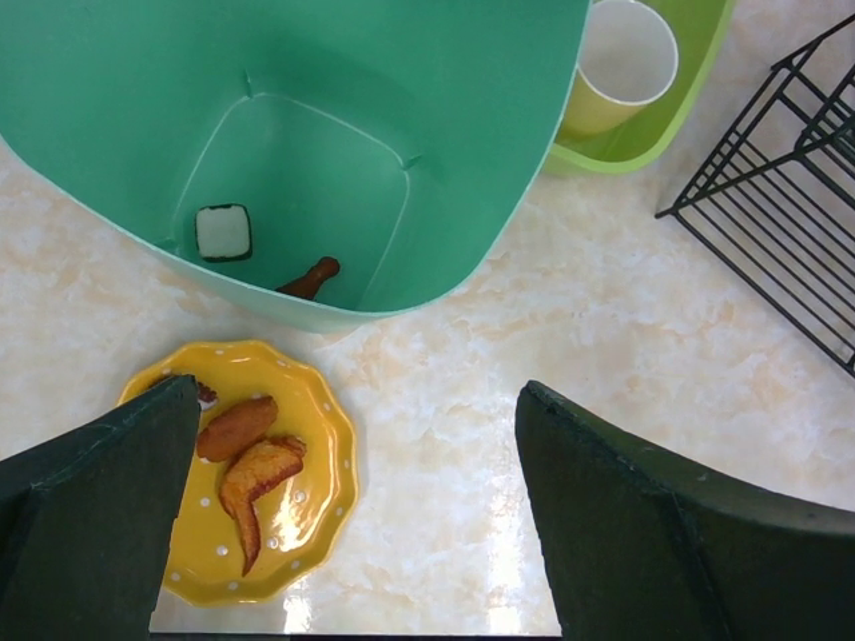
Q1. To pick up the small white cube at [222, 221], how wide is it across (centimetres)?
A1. 4.1 cm

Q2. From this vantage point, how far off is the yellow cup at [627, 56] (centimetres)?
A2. 41.5 cm

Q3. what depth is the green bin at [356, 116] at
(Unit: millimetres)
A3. 477 mm

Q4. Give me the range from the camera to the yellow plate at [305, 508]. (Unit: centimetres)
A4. 44.2 cm

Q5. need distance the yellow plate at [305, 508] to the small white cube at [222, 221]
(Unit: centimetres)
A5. 23.1 cm

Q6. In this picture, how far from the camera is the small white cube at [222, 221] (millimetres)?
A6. 450 mm

